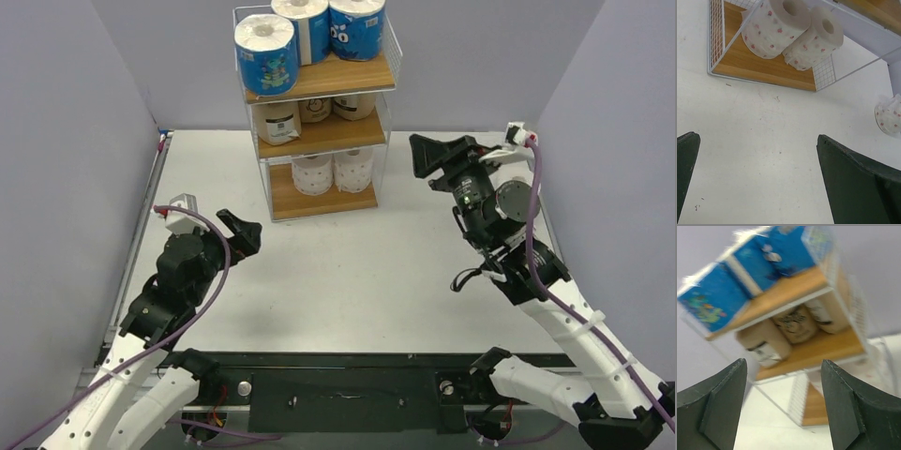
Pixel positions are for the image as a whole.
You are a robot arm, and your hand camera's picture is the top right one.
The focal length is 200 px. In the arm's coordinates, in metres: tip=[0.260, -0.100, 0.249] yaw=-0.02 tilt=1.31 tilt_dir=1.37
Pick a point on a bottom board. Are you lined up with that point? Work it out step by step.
Bottom board: pixel (763, 69)
Spot straight below the gripper: (684, 167)
Offset right in the image: about 0.138 m
Offset up in the image: about 0.228 m
Image right, in the arm's axes = (cos(yaw), sin(yaw)) = (cos(-0.02), sin(-0.02)) = (1.000, -0.020)
Image up, in the arm's axes = (-sin(yaw), cos(yaw)) = (0.020, 1.000)
Move = offset right * image right + offset up * image up = 0.138 * (1.000, -0.020) + 0.228 * (0.020, 1.000) = (0.143, 0.225) m
Goal = tip + move = (0.260, -0.100) + (0.143, 0.225) = (0.403, 0.125) m
Length of the move = sqrt(0.143^2 + 0.225^2) = 0.267 m
Lined up (within 0.02 m)? 0.267 >= 0.02, so no
